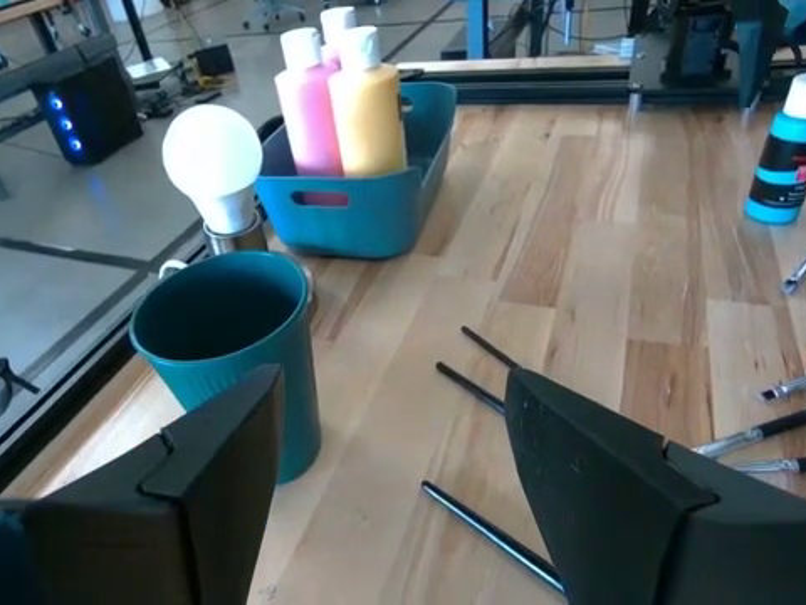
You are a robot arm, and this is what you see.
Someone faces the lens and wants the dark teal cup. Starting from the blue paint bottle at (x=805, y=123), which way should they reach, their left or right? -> right
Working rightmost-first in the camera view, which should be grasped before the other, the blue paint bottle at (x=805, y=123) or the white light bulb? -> the blue paint bottle
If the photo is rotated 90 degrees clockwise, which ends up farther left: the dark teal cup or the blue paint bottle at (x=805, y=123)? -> the dark teal cup
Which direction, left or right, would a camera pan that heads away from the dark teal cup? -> right
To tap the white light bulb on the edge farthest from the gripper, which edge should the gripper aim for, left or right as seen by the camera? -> left
